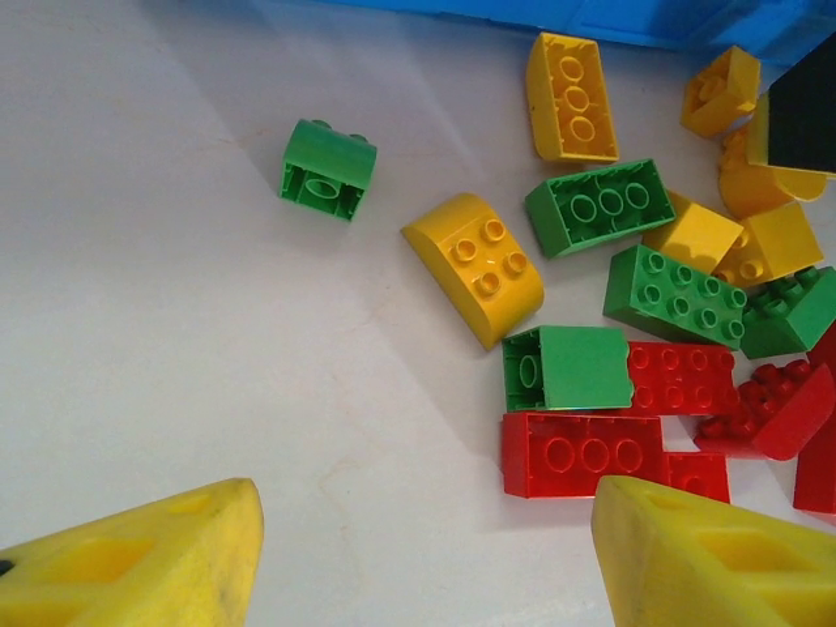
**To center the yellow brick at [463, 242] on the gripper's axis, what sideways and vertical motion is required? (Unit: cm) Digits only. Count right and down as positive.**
[1.5, -0.9]

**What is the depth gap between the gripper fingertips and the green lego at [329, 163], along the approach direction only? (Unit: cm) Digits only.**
11.9

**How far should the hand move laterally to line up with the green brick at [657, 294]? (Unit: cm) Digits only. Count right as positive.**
10.3

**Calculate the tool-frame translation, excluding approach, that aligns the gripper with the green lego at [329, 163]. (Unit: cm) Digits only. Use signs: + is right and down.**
[-3.4, -4.0]

